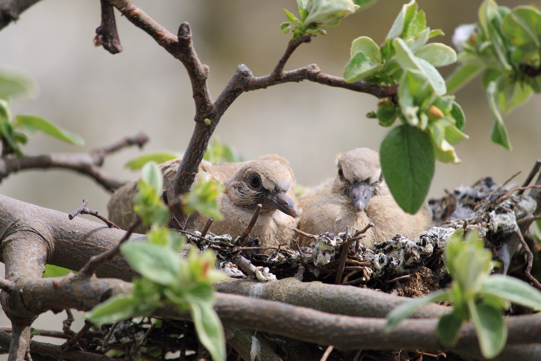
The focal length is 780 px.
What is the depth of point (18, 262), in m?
0.447
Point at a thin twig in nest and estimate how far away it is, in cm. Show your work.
Position in the image: (91, 212)
Edges: (75, 208), (121, 228)
Size in pixels = sqrt((121 - 75)^2 + (228 - 208)^2) = 50 px
Real size ≈ 3.0 cm
Depth = focal length * real size / size in pixels = 780 * 3.0 / 50 = 46.8 cm
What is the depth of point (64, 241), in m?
0.480
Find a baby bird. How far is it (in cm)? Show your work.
Position in the image: (168, 172)
Edges: (108, 209), (279, 156)
Size in pixels = sqrt((279 - 108)^2 + (209 - 156)^2) = 179 px
Real size ≈ 14.3 cm
Depth = focal length * real size / size in pixels = 780 * 14.3 / 179 = 62.3 cm
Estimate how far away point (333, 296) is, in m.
0.429
